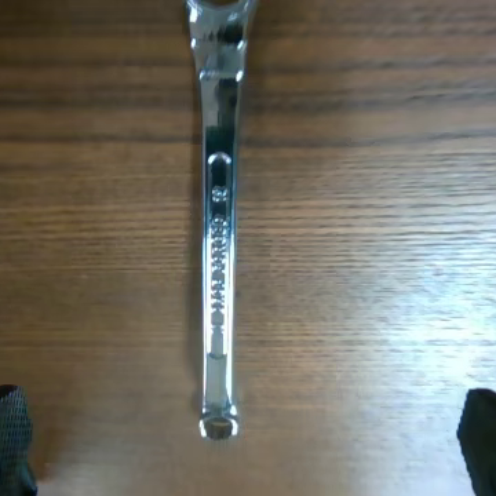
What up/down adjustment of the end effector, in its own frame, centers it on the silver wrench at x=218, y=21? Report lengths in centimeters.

7.6 centimeters up.

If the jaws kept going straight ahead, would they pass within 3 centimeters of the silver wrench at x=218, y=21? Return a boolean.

False

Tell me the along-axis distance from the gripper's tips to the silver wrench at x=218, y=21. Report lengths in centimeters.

5.5 centimeters.

